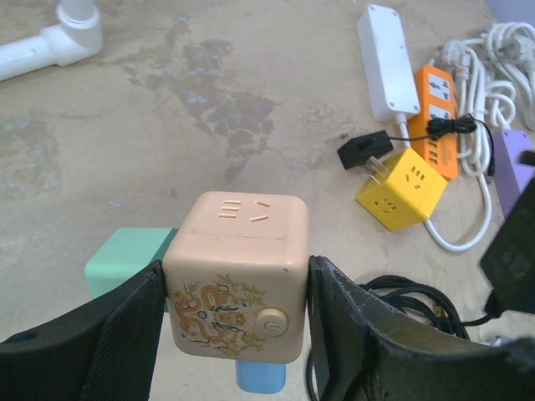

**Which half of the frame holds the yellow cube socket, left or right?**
right

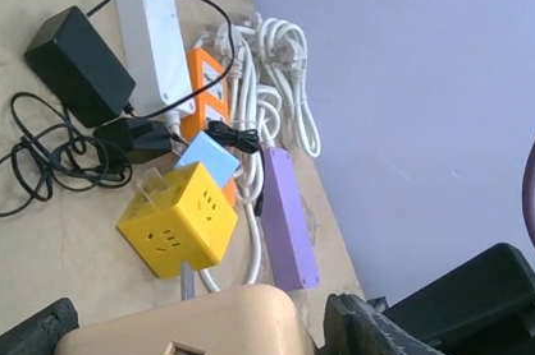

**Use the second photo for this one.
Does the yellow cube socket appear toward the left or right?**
left

